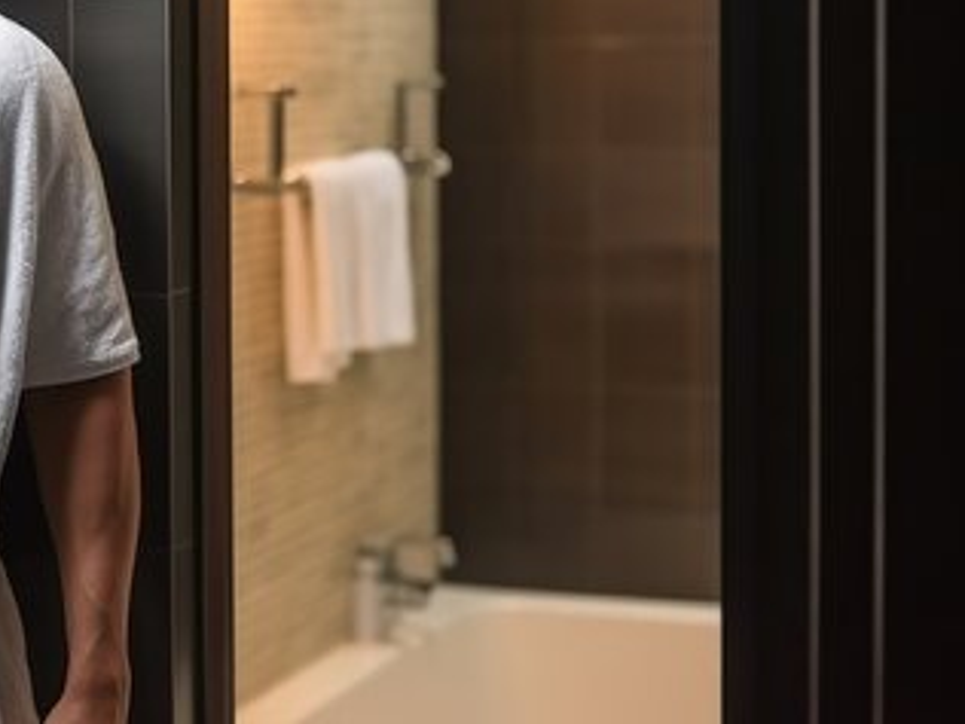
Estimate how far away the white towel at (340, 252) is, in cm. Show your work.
Opposite edges: (324, 158), (334, 378)
True size ≈ 33.7 cm
Size in the image = √((334 - 324)² + (378 - 158)²) = 220 px
Focal length ≈ 2570 px
Depth = focal length · true size / size in the image = 2570 · 33.7 / 220 = 393.7 cm
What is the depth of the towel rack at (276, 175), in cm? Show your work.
Opposite edges: (232, 182), (451, 170)
True size ≈ 31.8 cm
Size in the image = √((451 - 232)² + (182 - 170)²) = 219 px
Depth = focal length · true size / size in the image = 2570 · 31.8 / 219 = 373.2 cm
